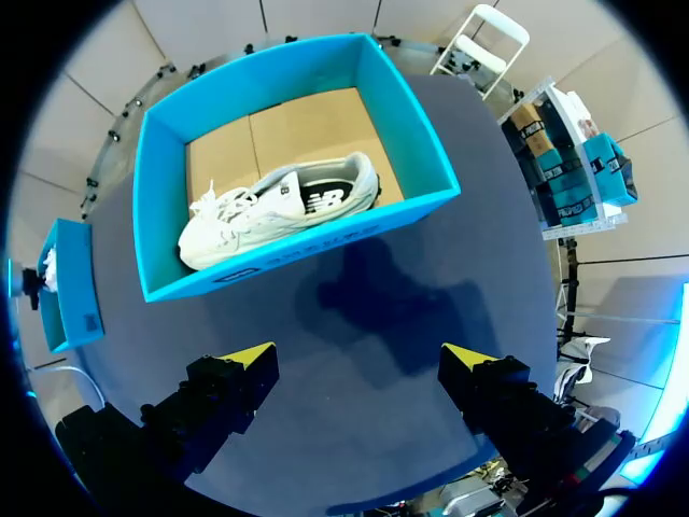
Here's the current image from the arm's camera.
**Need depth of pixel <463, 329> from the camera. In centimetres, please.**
around 35.7 cm

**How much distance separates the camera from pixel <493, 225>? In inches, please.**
around 14.7 in

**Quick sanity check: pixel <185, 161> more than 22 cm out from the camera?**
yes

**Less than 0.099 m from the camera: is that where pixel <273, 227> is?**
no

